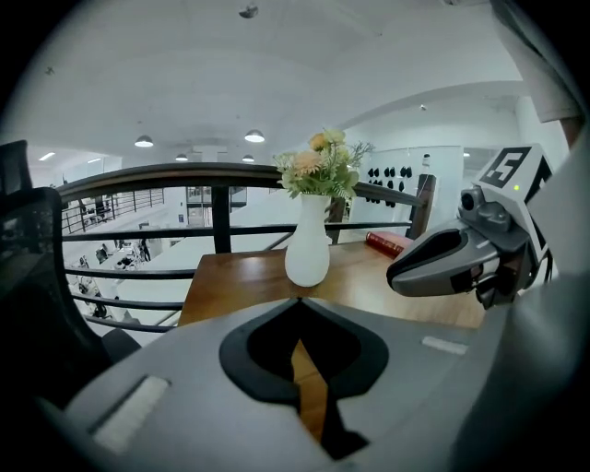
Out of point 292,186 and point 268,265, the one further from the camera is point 268,265.
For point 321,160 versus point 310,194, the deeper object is point 310,194.
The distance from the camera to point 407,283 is 0.103 meters.
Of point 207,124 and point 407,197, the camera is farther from point 207,124.
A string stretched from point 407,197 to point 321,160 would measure 1.066 meters.
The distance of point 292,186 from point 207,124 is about 4.845 meters.
